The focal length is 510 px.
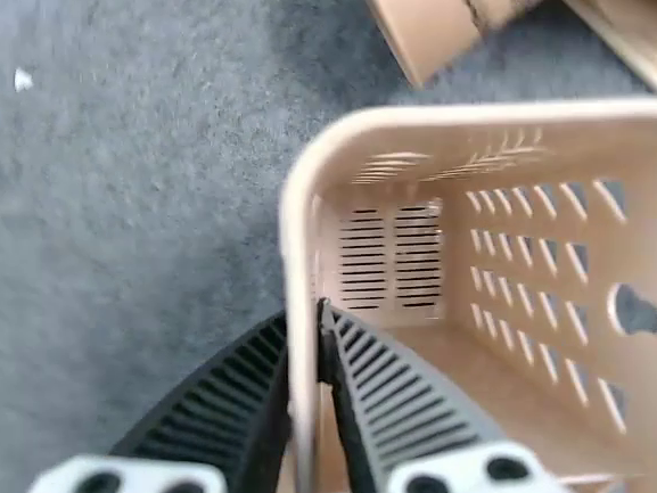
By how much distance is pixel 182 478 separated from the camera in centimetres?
7.5

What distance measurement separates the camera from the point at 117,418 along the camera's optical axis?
30.9 cm

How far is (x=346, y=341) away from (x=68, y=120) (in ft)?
0.855

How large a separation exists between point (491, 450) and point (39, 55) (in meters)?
0.332

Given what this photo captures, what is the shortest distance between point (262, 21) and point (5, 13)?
0.169 metres

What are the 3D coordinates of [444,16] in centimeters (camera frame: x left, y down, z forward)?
(-3.8, -7.5, 16.7)

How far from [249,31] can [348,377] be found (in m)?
0.218

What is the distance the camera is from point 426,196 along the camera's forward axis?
0.789ft

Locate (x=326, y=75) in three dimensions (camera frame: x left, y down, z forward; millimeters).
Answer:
(1, -86, 256)

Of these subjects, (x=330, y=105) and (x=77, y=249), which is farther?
(x=77, y=249)

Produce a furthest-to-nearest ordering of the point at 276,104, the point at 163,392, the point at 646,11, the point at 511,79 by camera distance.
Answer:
the point at 163,392, the point at 276,104, the point at 511,79, the point at 646,11

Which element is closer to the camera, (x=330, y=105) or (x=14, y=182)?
(x=330, y=105)

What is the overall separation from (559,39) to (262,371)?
201 millimetres

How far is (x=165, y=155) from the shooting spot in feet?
0.937

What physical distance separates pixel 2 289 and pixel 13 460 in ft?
0.362

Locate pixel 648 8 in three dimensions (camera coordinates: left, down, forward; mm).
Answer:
(-127, -95, 199)

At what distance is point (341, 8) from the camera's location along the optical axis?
25.1 centimetres

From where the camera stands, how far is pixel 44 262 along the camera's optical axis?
0.315 metres

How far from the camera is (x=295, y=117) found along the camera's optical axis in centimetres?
26.2

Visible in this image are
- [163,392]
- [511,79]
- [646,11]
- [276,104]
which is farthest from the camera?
[163,392]

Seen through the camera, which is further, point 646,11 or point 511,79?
point 511,79

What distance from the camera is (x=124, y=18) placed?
0.287m

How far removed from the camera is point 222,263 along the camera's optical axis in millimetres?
281
